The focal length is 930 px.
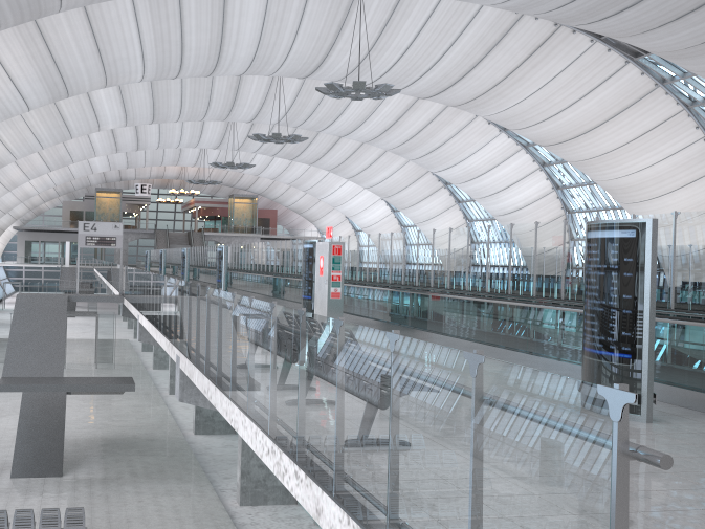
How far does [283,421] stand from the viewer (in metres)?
6.82

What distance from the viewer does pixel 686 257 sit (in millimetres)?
12410

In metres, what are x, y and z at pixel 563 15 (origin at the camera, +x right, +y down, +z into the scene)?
(8.43, -10.01, 37.73)

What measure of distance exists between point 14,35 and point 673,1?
27740mm

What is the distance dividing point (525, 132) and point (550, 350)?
45.7 metres

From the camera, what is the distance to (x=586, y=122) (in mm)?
52852

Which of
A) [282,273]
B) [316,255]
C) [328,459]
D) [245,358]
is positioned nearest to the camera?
[328,459]

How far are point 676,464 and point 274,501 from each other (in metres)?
18.8

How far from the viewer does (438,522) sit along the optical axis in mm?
3913

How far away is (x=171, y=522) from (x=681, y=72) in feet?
121

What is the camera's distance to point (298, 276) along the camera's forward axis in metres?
32.5

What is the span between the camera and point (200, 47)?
1825 inches

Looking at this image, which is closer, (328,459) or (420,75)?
(328,459)

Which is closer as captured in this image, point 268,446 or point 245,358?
point 268,446

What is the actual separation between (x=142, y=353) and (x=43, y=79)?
22.6 metres

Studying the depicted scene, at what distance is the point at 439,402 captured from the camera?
3937 mm

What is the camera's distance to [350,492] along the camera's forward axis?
5145 mm

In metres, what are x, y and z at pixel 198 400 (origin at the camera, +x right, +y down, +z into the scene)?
(-2.33, 2.06, 13.97)

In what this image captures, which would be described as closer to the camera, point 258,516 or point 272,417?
point 272,417

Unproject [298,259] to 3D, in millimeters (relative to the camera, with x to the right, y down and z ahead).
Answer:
(-1996, -191, 33847)

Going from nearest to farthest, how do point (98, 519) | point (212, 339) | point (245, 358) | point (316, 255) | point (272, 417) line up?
1. point (272, 417)
2. point (245, 358)
3. point (212, 339)
4. point (316, 255)
5. point (98, 519)

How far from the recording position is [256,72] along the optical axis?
2040 inches

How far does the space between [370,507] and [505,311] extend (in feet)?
31.2
